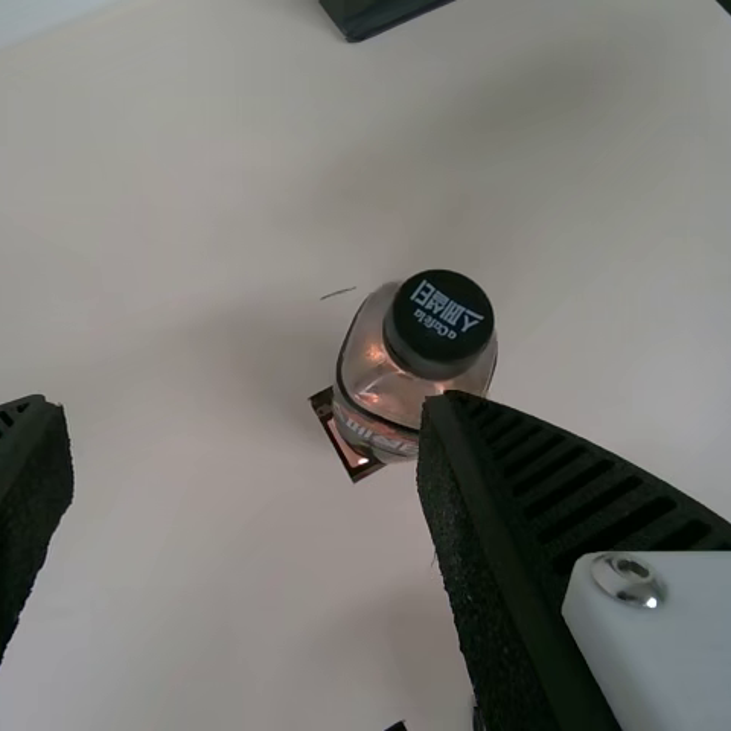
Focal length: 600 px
Input: For a two-finger grasp, how wide is the black cap at <439, 326>? Answer in m.
Output: Approx. 0.037 m
